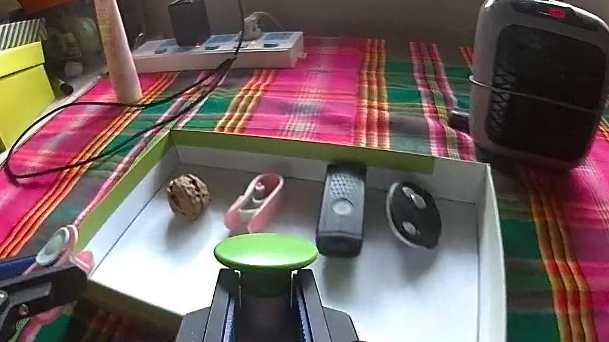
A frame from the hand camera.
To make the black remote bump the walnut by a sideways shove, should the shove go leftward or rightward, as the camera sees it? Leftward
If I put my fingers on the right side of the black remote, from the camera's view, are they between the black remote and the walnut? No
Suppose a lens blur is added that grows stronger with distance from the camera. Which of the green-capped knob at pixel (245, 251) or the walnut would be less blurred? The green-capped knob
